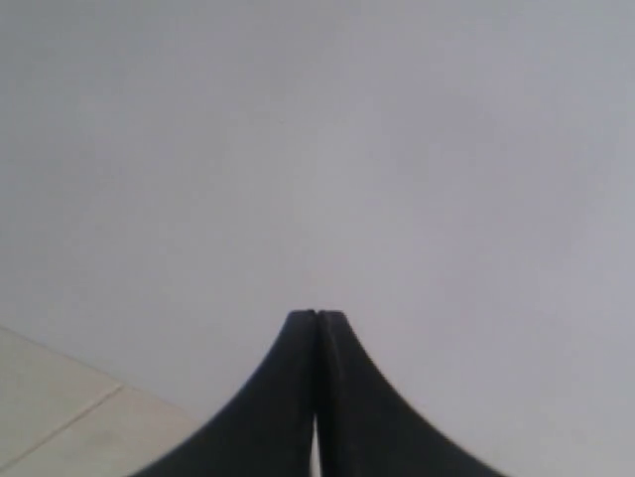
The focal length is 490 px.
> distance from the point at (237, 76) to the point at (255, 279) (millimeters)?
~305 mm.
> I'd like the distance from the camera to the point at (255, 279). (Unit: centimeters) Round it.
~76 cm.
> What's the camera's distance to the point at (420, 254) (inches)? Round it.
~27 in.
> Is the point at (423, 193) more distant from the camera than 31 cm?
Yes.
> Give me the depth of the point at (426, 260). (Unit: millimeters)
~695 mm.
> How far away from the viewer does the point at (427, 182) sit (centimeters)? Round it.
~67 cm.
